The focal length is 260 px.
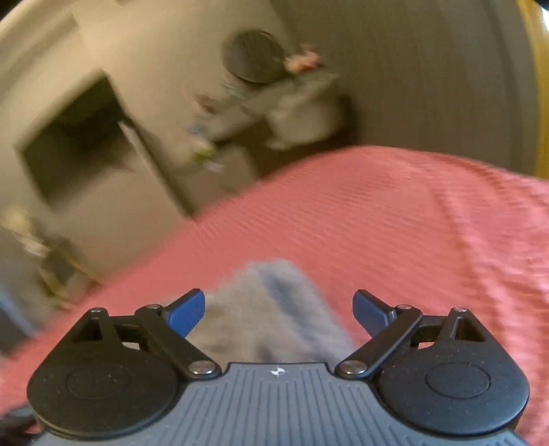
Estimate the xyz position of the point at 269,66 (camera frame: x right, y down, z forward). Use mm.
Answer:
(-73, -1198, 1556)

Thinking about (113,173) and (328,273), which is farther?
(113,173)

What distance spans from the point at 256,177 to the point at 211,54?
972 millimetres

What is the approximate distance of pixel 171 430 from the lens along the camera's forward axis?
3.6 centimetres

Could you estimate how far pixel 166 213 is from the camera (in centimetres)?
180.3

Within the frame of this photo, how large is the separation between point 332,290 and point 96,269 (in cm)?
218.1

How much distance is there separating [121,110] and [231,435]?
195.7 centimetres

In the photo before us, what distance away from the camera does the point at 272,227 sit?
47.2 cm

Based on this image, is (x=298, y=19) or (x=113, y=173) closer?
(x=298, y=19)

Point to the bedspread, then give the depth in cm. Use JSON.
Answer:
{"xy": [412, 223], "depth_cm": 32.3}

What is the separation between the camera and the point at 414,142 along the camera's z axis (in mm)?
1141

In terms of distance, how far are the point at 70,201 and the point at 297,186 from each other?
192.2cm

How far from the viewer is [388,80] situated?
1031mm

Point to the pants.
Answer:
(270, 308)

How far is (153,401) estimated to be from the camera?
0.042 metres

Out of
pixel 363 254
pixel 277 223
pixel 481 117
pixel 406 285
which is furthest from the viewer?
pixel 481 117

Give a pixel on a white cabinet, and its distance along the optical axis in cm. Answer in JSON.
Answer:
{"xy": [231, 171], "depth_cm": 147.7}

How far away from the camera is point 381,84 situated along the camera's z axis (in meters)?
1.091

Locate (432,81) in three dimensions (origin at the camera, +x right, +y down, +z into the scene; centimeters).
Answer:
(65.4, -65.6, 81.5)

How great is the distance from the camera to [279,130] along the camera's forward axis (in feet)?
4.391
